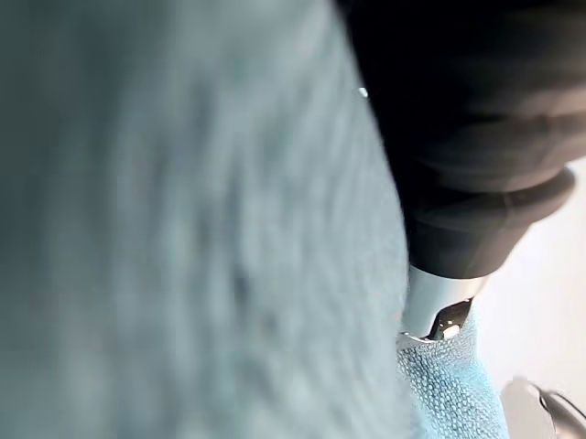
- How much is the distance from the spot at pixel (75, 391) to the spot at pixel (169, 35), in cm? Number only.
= 3.9
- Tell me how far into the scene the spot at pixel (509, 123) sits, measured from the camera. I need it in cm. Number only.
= 4.9
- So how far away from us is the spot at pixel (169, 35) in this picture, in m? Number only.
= 0.032
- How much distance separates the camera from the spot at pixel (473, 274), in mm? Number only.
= 72
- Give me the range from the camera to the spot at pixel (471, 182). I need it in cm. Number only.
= 5.7
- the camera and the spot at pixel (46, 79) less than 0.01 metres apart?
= Nope.
